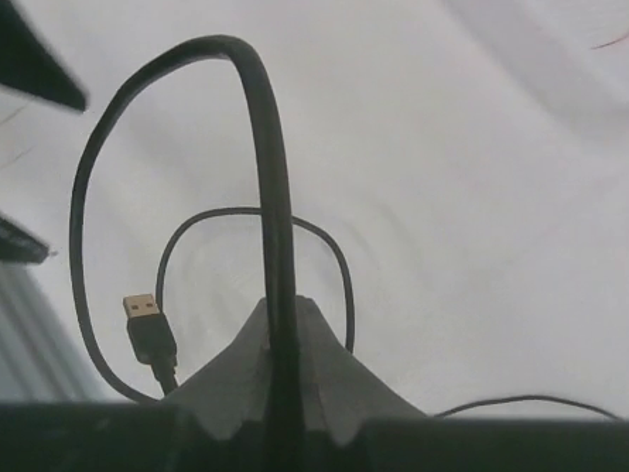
Tell me: point [132, 211] or point [308, 332], which is nearer the camera?
Answer:
point [308, 332]
What depth would a depth sensor at the camera report for point [624, 99]?
Answer:
Estimated at 51.2 centimeters.
I'd like the distance from the camera to point [209, 168].
Answer:
50.3 centimeters.
Please report the distance between the lens and point [542, 397].
Answer:
Estimated at 44.4 centimeters.
Tell me the distance from the viewpoint to point [395, 272].
Answer:
Estimated at 47.4 centimeters.
Looking at this photo, what's the depth of point [436, 409]?
Answer:
The camera is 44.3 centimeters from point [436, 409].
